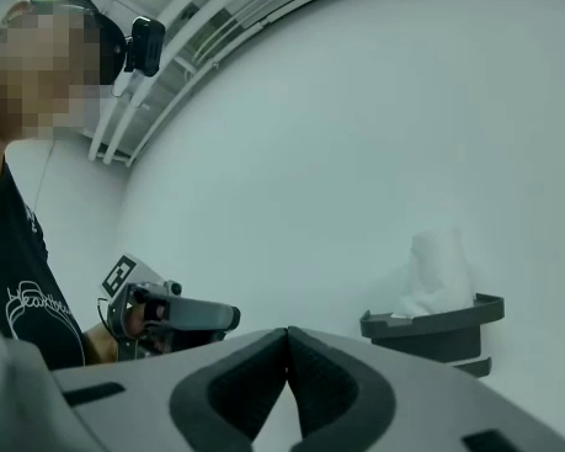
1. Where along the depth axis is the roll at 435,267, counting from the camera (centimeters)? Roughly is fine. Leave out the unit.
19
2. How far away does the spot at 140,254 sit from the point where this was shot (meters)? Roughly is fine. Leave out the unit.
0.92
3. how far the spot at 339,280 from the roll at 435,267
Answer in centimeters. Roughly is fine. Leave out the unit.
16
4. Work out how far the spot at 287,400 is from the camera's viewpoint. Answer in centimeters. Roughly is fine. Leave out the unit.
28
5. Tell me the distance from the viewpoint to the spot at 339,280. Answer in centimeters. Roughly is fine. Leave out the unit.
31
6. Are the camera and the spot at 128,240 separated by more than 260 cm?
No.
